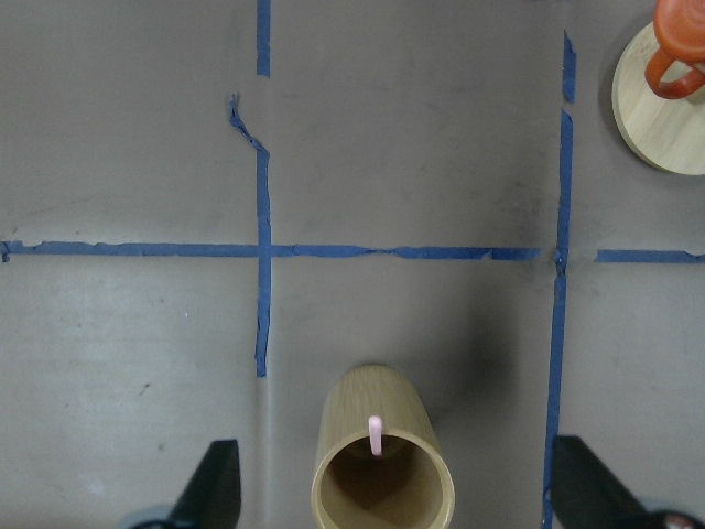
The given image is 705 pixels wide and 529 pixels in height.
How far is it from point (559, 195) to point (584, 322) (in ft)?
0.34

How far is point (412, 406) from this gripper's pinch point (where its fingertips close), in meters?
0.19

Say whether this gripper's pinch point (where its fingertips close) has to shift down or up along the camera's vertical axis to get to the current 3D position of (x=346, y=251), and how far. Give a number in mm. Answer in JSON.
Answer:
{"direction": "up", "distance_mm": 67}

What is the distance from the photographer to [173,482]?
1.366ft

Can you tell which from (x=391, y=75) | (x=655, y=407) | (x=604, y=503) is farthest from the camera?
(x=655, y=407)

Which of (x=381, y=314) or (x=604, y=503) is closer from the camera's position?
(x=604, y=503)

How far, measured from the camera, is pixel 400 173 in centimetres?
39.7

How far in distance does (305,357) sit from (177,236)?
13.9 centimetres

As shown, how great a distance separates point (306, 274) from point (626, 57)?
0.963ft

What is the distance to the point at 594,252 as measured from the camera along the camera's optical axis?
0.41m

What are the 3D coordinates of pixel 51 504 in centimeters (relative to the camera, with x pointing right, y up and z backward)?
(-25.4, -20.1, -41.7)

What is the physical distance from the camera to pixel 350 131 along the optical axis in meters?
0.39

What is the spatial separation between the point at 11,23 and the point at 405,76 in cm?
30.2

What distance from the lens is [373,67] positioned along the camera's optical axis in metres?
0.39

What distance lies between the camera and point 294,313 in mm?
406

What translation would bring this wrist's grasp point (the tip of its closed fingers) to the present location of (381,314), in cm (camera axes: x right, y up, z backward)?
(0.7, 1.7, -24.7)

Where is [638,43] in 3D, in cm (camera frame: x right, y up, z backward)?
(21.0, 16.4, -38.1)

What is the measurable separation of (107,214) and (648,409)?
18.20 inches

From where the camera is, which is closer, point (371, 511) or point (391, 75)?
point (371, 511)

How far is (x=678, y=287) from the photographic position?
409mm

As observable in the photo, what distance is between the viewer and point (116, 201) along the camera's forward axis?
39.6 centimetres

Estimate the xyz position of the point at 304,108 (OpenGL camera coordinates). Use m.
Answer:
(-0.042, 0.117, -0.391)

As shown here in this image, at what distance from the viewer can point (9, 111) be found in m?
0.39

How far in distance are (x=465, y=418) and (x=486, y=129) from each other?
0.23 m

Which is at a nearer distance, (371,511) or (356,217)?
(371,511)

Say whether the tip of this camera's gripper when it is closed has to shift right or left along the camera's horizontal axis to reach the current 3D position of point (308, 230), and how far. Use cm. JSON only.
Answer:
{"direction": "left", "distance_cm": 5.0}

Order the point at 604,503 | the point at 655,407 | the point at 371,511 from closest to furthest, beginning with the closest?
the point at 604,503, the point at 371,511, the point at 655,407
